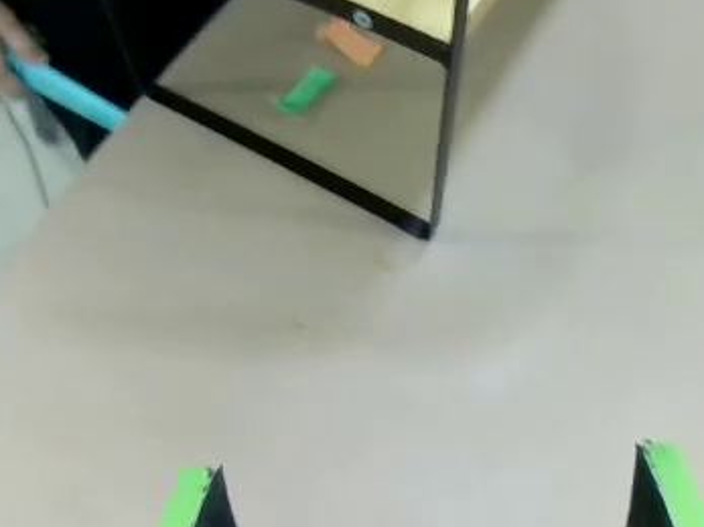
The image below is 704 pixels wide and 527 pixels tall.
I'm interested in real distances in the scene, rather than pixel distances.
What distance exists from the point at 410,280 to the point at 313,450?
104 millimetres

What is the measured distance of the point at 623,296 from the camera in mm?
386

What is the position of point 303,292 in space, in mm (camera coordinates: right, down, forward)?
(-26, 16, 394)

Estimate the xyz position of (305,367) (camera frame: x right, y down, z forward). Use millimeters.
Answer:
(-24, 54, 377)

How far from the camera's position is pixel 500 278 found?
0.393 meters

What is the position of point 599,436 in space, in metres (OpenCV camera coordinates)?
(0.126, 0.089, 0.355)

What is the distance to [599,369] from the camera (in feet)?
1.211

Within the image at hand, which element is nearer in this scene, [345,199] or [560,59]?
[345,199]

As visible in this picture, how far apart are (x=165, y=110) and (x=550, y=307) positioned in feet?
0.859

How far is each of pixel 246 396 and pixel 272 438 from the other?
1.04 inches

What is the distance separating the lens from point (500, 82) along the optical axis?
44.6 cm

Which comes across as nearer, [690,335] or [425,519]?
[425,519]

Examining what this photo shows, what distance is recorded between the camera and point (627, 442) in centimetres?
35.3

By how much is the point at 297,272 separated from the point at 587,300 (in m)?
0.158

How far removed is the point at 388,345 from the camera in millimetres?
380

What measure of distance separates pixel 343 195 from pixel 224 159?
77 millimetres

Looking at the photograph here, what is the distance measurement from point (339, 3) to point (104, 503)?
10.50 inches

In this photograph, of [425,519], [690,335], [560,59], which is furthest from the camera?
[560,59]

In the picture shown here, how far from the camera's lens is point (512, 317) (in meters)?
0.384

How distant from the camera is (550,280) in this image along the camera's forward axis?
391 millimetres

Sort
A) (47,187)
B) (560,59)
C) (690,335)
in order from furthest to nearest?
(47,187)
(560,59)
(690,335)

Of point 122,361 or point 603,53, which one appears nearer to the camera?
point 122,361

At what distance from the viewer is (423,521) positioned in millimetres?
342
